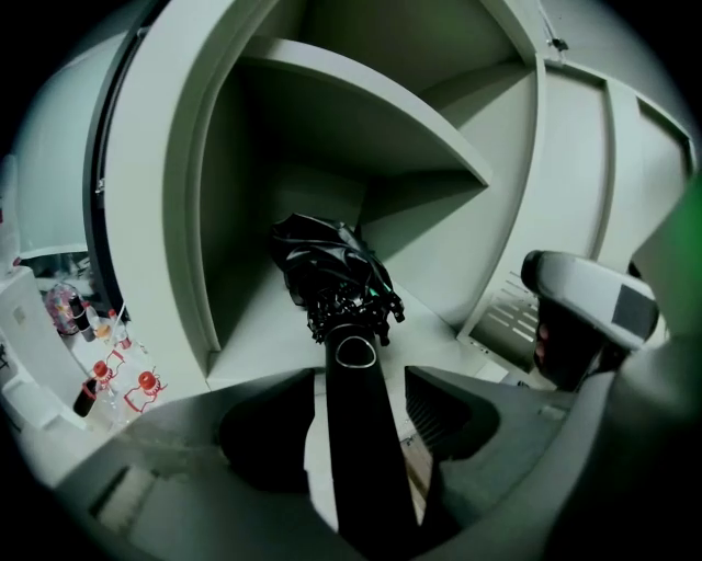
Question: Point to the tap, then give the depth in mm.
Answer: I'd need a view that shows the tap, and this one doesn't.

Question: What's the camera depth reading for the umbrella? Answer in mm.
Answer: 123 millimetres

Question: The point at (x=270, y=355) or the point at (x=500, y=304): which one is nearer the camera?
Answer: The point at (x=270, y=355)

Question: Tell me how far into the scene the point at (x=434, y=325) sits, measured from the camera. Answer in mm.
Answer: 205 millimetres

